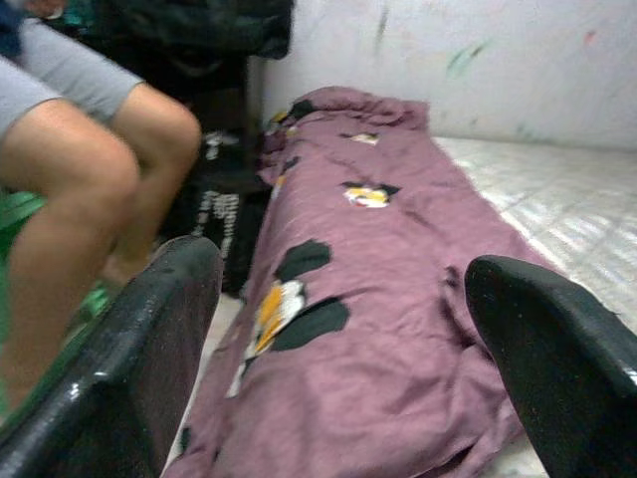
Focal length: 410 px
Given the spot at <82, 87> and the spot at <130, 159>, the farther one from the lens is the spot at <82, 87>.
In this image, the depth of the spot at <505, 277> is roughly 9 cm.
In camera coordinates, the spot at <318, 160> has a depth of 101 cm.
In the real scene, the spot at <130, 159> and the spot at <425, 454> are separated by 56 cm, point to point.
